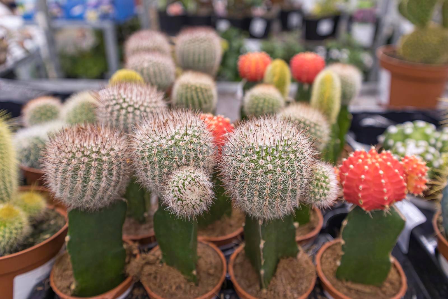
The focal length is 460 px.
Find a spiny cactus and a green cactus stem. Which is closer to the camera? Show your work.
Spiny cactus: pixel (170, 146), depth ≈ 27.2 cm
Green cactus stem: pixel (97, 248), depth ≈ 31.0 cm
Compare the depths: 27.2 < 31.0
Closer: spiny cactus
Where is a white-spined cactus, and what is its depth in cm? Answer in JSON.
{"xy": [86, 166], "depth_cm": 28.0}
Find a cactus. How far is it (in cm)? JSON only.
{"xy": [375, 225], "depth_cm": 30.4}
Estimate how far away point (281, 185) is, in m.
0.263
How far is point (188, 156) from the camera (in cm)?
27.4
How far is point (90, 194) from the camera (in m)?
0.288
